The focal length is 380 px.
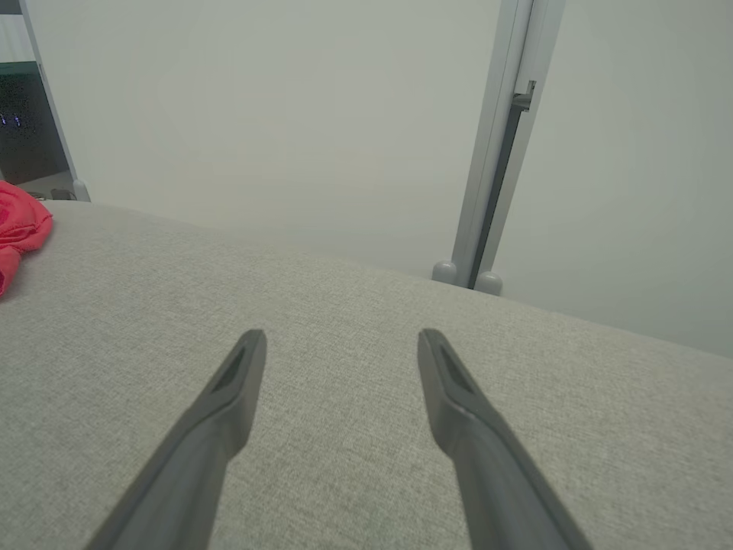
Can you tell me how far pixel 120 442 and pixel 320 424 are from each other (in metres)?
0.08

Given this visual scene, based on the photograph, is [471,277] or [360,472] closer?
[360,472]

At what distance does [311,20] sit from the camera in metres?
0.55

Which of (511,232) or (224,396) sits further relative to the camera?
(511,232)

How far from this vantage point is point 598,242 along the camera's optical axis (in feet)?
1.74

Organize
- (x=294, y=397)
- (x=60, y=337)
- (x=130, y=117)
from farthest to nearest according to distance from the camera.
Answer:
(x=130, y=117), (x=60, y=337), (x=294, y=397)

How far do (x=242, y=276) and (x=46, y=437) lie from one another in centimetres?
16.3

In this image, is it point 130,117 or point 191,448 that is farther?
point 130,117

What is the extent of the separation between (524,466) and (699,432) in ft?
0.60

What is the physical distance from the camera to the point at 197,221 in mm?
818

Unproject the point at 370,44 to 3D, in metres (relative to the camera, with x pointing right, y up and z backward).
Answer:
(0.005, 0.313, -0.539)

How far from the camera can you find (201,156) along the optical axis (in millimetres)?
736

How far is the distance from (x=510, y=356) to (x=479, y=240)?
41.2 cm

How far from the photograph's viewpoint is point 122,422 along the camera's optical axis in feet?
0.50

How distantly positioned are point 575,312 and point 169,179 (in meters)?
0.81

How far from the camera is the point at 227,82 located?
644 millimetres

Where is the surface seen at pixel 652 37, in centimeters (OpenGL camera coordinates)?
(30.1, 25.1, -42.8)

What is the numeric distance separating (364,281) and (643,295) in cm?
44.4

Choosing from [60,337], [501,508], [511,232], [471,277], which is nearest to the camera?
[501,508]

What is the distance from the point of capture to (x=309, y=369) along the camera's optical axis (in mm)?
192

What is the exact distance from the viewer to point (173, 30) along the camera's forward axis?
2.106ft

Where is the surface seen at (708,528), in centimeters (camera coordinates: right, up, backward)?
(12.7, -9.4, -13.6)

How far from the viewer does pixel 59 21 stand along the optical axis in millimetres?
726
